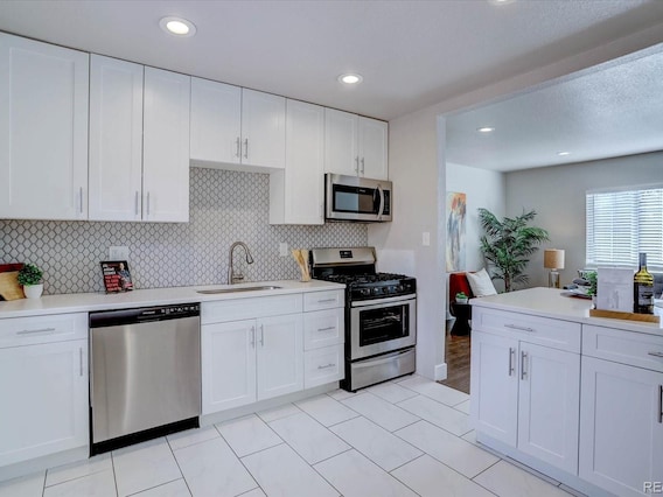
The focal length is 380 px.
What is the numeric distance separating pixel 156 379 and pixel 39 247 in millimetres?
1193

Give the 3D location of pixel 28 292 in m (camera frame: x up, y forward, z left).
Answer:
(-0.27, 2.40, 1.87)

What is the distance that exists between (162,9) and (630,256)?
21.0ft

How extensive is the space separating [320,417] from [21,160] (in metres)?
2.53

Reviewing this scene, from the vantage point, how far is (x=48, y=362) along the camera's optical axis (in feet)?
7.01

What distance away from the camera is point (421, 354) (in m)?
3.55

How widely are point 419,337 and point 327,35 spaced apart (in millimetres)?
2650

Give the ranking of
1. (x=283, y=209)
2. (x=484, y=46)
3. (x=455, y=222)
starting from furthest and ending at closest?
(x=455, y=222), (x=283, y=209), (x=484, y=46)

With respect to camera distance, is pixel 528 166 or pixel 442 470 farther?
pixel 528 166

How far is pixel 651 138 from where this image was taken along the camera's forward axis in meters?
4.45

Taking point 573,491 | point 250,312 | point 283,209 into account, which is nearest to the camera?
point 573,491

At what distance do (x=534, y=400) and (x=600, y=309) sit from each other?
0.61 m

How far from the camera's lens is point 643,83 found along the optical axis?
9.58 feet

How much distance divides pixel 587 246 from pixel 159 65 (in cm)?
623

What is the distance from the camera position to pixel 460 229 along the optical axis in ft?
20.0

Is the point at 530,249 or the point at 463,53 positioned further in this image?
the point at 530,249

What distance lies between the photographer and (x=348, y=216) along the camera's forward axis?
11.5 feet

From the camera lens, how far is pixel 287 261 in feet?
11.9

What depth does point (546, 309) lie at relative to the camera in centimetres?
202

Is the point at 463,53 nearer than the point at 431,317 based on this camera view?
Yes

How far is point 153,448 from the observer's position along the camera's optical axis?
2.36 m

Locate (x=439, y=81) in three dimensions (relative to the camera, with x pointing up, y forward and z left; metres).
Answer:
(1.27, 2.83, -0.82)

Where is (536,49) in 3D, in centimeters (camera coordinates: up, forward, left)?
(125, 231, -128)
